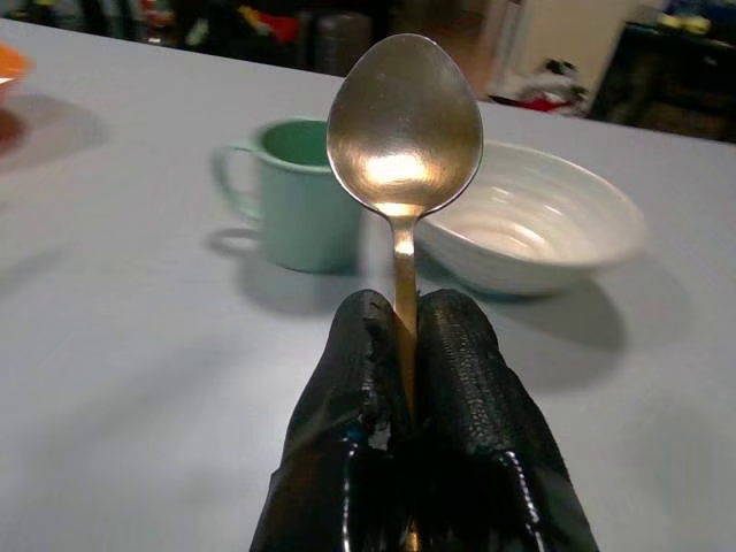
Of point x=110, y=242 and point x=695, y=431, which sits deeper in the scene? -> point x=110, y=242
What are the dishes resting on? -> They are resting on a smooth, pale grey-white tabletop.
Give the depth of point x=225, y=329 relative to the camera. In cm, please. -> 27.6 cm
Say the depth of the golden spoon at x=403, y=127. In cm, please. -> 13.0 cm
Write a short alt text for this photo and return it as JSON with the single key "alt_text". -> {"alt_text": "A black gripper holds a metal spoon upright in front of a green mug and a white bowl."}
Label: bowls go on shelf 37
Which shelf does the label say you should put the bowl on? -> Shelf 37
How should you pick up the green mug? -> Gently, by its handle
